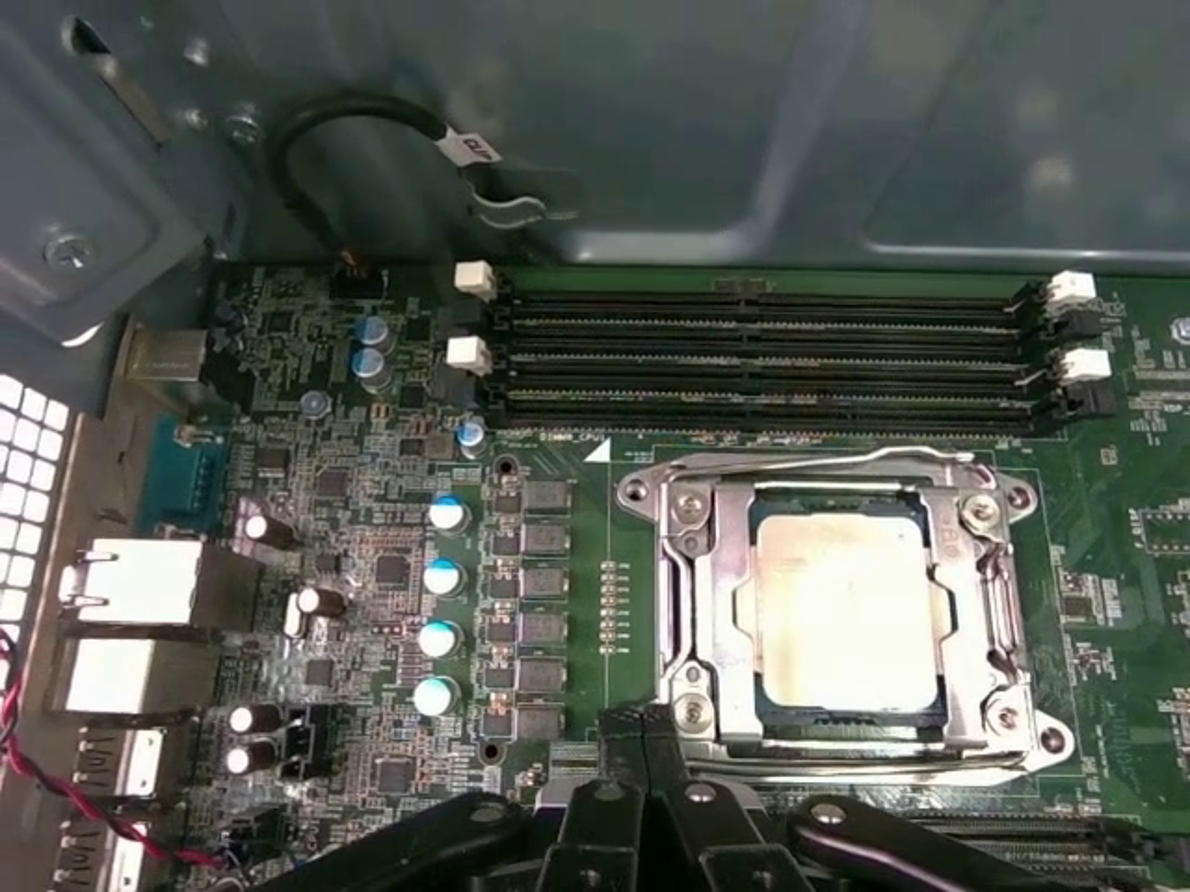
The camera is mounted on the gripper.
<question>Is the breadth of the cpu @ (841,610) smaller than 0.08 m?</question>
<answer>Yes.</answer>
